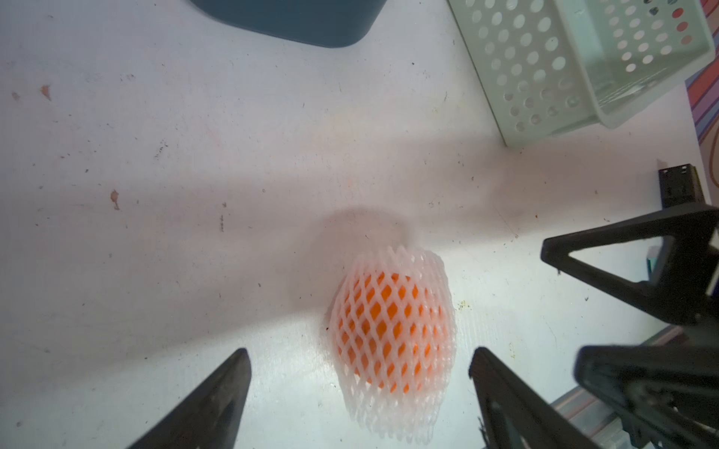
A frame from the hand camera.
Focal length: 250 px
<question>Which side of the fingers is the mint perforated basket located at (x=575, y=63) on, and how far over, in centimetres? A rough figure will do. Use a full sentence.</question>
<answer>Laterally, the mint perforated basket located at (x=575, y=63) lies away from the gripper tips by 15 centimeters to the right.</answer>
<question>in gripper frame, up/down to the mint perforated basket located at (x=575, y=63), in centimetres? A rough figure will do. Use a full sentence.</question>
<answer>Measured in the wrist cam image, the mint perforated basket located at (x=575, y=63)'s vertical distance from the end effector's aim line is 10 centimeters up.</answer>
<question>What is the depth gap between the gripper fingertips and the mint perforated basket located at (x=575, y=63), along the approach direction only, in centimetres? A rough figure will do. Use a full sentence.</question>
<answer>Only counting the approach direction, the mint perforated basket located at (x=575, y=63) is forward of the fingertip plane by 14 centimeters.</answer>
